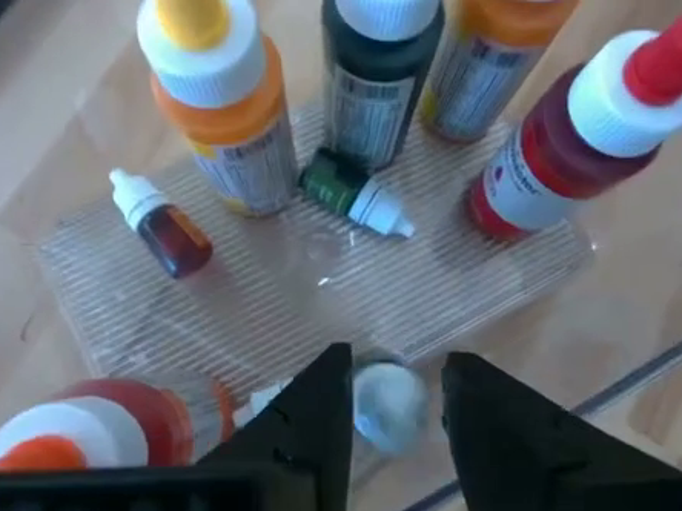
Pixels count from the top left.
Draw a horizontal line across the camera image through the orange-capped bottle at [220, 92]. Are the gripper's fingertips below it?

Yes.

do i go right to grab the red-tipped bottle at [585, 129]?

yes

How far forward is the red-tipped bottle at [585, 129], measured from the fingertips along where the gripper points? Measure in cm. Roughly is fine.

4 cm along the approach axis.

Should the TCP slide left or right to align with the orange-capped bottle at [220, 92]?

Left, judging by the image.

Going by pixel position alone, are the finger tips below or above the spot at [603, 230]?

In the picture, the finger tips are below the spot at [603, 230].

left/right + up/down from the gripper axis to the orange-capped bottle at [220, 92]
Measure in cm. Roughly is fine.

Move the gripper 4 cm to the left and 6 cm up.

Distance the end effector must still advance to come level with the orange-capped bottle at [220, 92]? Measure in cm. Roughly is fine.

Still 3 cm.

